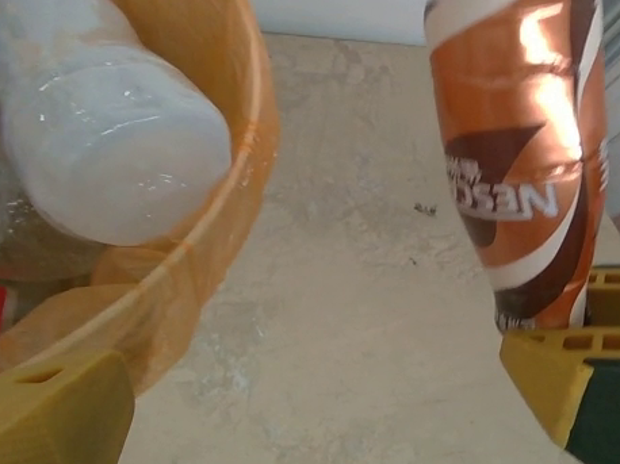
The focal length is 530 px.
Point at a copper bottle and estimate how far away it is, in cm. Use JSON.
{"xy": [531, 152], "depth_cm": 17.1}
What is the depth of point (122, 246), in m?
0.155
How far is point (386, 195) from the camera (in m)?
0.597
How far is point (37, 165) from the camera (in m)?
0.133
